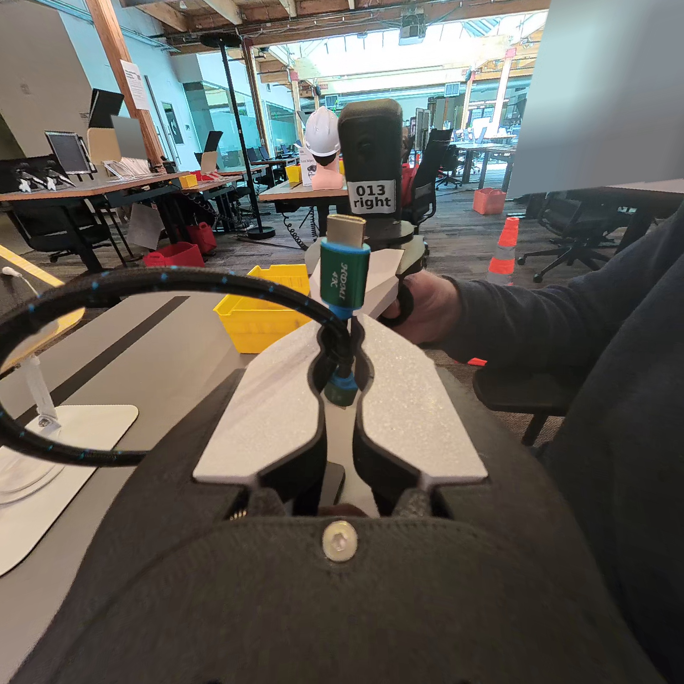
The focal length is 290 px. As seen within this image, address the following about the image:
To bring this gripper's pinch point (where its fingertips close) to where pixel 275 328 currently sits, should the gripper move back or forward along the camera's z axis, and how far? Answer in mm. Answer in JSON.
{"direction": "forward", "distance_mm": 360}

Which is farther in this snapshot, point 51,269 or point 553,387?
point 51,269

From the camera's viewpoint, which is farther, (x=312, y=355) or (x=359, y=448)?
(x=312, y=355)

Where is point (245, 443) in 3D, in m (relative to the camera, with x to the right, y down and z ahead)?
(-0.023, 0.025, 0.070)

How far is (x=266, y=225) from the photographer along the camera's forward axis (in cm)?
453.5

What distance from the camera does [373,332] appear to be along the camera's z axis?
0.112 metres

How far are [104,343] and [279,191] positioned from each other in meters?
1.542

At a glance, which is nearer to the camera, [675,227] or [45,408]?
[675,227]

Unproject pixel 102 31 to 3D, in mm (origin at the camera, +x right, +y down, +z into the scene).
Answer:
(-2635, -3418, 3156)

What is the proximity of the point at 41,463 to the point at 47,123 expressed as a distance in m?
7.579

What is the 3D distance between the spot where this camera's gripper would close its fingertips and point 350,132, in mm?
150

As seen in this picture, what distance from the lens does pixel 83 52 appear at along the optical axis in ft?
14.592

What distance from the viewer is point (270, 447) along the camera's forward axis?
69 mm

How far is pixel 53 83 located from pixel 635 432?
7.729 metres

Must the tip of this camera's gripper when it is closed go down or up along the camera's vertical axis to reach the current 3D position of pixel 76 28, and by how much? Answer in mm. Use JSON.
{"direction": "up", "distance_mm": 4721}

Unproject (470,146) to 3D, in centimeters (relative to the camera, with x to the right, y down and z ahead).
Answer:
(210.6, -320.5, 470.6)

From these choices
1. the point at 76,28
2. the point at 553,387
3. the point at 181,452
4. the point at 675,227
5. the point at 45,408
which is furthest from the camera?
the point at 76,28

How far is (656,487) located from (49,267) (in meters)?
5.088

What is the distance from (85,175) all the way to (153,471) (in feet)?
13.727

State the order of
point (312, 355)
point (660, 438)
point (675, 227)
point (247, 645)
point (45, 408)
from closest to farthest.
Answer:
1. point (247, 645)
2. point (312, 355)
3. point (660, 438)
4. point (675, 227)
5. point (45, 408)

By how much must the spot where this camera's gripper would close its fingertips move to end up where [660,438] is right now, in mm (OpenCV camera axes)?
(217, 76, 53)

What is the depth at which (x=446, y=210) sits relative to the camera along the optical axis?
4.547 m

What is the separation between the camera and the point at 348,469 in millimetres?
351

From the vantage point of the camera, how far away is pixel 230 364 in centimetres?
53.5

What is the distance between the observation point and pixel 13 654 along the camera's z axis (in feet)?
0.777

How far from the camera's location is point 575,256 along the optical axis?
2.293 metres

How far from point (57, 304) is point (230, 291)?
0.037 m
